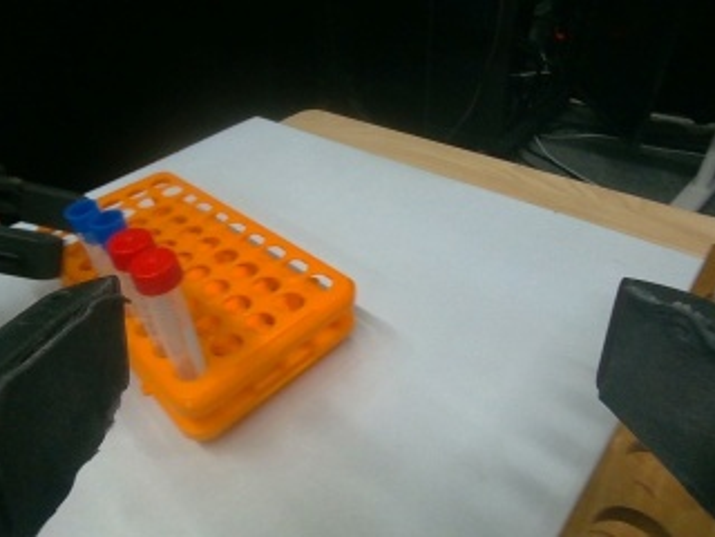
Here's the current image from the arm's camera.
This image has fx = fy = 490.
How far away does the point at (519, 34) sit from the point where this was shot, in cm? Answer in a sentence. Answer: The point at (519, 34) sits about 157.2cm away.
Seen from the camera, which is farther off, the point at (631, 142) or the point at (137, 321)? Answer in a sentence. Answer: The point at (631, 142) lies farther out.
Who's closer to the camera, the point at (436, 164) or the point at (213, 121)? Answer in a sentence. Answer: The point at (436, 164) is the nearer one.
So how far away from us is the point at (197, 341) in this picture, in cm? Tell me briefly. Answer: Looks like 22.8cm.
